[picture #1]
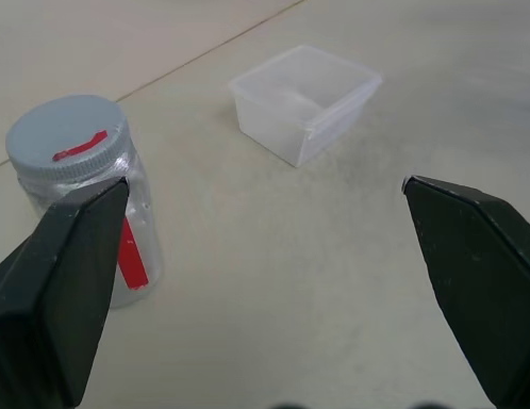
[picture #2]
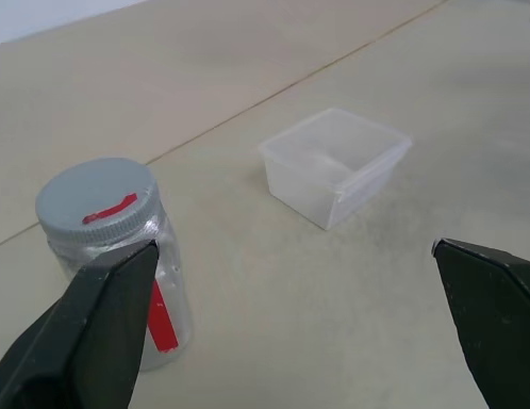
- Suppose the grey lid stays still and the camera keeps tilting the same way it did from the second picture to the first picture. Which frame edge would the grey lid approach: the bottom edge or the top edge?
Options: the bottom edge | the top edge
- the top edge
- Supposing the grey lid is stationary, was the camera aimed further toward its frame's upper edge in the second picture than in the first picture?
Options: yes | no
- yes
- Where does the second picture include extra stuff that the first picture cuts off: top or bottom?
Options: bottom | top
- top
